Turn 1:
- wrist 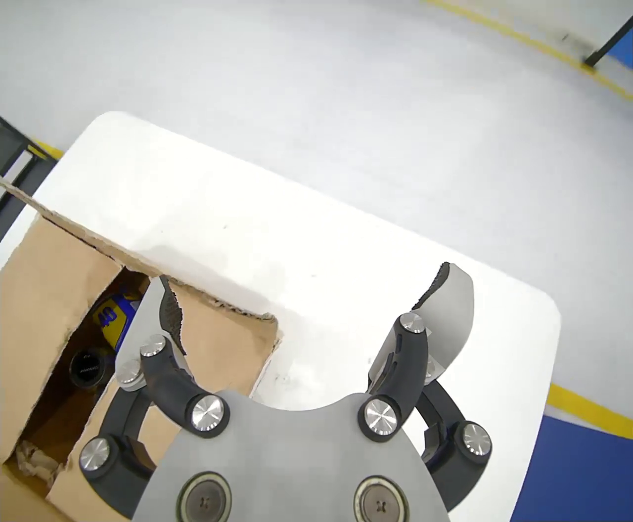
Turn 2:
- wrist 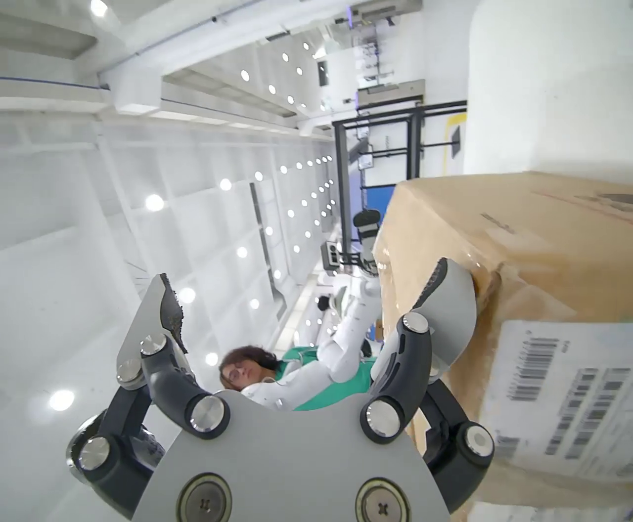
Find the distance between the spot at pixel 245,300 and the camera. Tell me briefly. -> Roughly 4.989 m from the viewpoint.
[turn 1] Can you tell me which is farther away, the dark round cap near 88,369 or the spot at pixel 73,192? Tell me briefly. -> That would be the spot at pixel 73,192.
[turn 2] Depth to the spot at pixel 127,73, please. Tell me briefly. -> Somewhere near 2.610 m.
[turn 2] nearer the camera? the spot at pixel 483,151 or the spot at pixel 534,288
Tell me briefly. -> The spot at pixel 534,288 is closer.
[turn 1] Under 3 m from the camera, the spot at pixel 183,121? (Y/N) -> Y
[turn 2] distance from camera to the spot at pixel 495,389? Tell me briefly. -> About 0.101 m.
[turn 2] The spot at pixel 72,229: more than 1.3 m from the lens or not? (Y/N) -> Y
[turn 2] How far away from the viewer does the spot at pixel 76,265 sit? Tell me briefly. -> Maybe 2.442 m.
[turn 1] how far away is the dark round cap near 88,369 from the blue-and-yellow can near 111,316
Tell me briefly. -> approx 0.074 m
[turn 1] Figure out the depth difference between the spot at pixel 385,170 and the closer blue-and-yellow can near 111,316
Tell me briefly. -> Just about 0.908 m.
